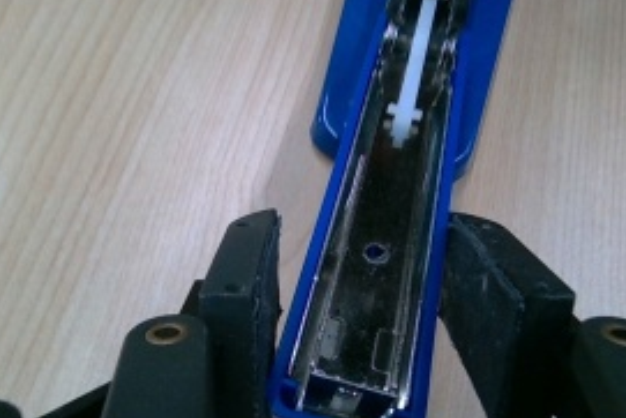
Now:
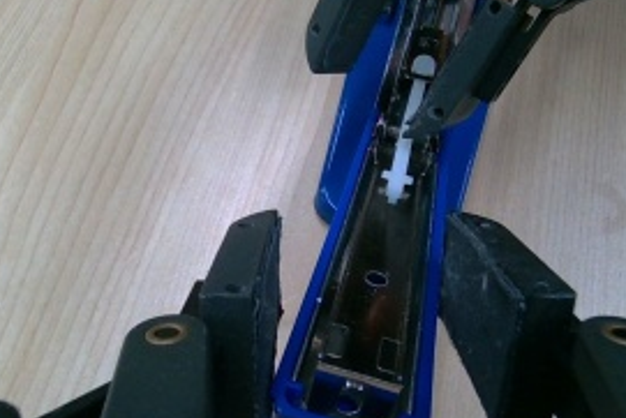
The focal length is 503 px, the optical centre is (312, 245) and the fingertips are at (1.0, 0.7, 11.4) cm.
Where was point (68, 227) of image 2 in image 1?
[29, 159]
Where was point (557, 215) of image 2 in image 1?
[579, 148]
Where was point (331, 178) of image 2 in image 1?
[331, 108]
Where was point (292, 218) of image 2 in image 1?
[286, 149]
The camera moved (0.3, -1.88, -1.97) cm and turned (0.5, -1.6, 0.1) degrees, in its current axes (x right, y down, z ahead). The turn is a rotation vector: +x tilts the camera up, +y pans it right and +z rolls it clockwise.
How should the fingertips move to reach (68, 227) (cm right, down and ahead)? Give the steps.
Same point in image 1: (29, 159)
Lens distortion: small
Without the rotation = (29, 159) rotated by (-0.5, 1.6, -0.1) degrees = (47, 165)
Parallax in y = 165 - 227 = -62 px
Pixels from centre = 165 - 245 = -80 px
Depth = (focal length * move down - pixels from centre * move ahead) / parallax = (503 * (-1.88) - (-80) * (-1.97)) / (-62) = (-945.64 - 157.6) / (-62) = -1103.24 / (-62) = 17.8 cm
Right of the camera = (x - centre x) * depth / focal length = (68 - 312) * 17.8 / 503 = -8.6 cm
Down from the camera = (y - centre y) * depth / focal length = (227 - 245) * 17.8 / 503 = -0.6 cm
From the fingertips = (right, down, depth) - fingertips = (-8.6, -0.6, 17.8) - (1.0, 0.7, 11.4) = (-9.6, -1.3, 6.4) cm
Is that point where the fingertips would close? no
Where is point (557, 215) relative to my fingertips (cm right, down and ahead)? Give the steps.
Same point in image 1: (579, 148)
Lens distortion: small
Without the rotation = (579, 148) rotated by (-0.5, 1.6, -0.1) degrees = (597, 151)
Parallax in y = 151 - 215 = -64 px
Pixels from centre = 151 - 245 = -94 px
Depth = (focal length * move down - pixels from centre * move ahead) / parallax = (503 * (-1.88) - (-94) * (-1.97)) / (-64) = (-945.64 - 185.18) / (-64) = -1130.82 / (-64) = 17.7 cm
Right of the camera = (x - centre x) * depth / focal length = (557 - 312) * 17.7 / 503 = 8.6 cm
Down from the camera = (y - centre y) * depth / focal length = (215 - 245) * 17.7 / 503 = -1.1 cm
From the fingertips = (right, down, depth) - fingertips = (8.6, -1.1, 17.7) - (1.0, 0.7, 11.4) = (7.6, -1.8, 6.3) cm
Is that point where the fingertips would close? no
